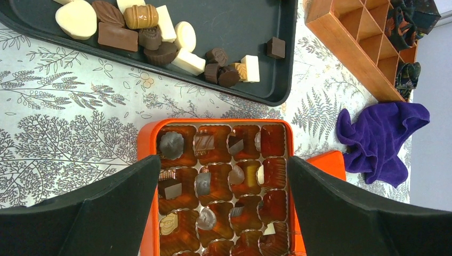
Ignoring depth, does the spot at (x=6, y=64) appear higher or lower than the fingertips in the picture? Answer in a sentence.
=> In the picture, the spot at (x=6, y=64) appears higher than the fingertips.
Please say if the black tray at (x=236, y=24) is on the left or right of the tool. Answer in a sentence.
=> To bring the tool in line with the black tray at (x=236, y=24), nudge it right.
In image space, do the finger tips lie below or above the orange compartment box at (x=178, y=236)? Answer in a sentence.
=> In the image, the finger tips are above the orange compartment box at (x=178, y=236).
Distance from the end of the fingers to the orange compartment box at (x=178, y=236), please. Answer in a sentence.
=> Measured at the fingertips, my distance to the orange compartment box at (x=178, y=236) is 15.3 centimetres.
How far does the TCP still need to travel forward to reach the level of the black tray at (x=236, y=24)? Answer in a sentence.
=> The forward offset of the black tray at (x=236, y=24) from the gripper's fingertips along the gripper's axis is 24.4 centimetres.
